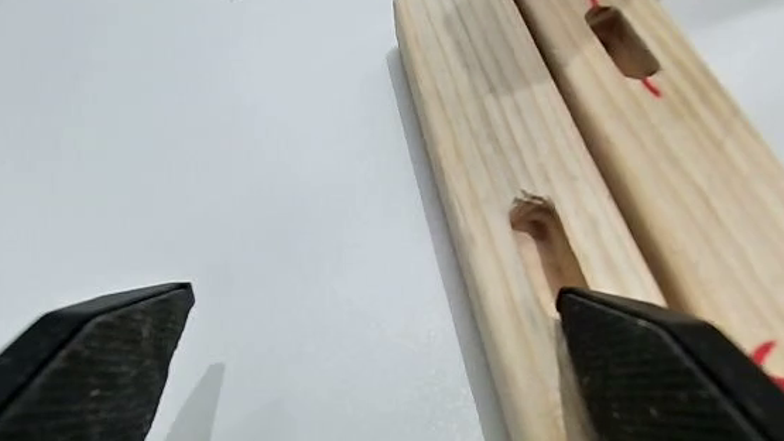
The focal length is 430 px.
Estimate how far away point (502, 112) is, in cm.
12.5
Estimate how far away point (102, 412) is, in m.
0.068
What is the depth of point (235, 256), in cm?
13.9
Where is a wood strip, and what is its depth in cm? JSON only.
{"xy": [732, 238], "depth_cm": 9.9}
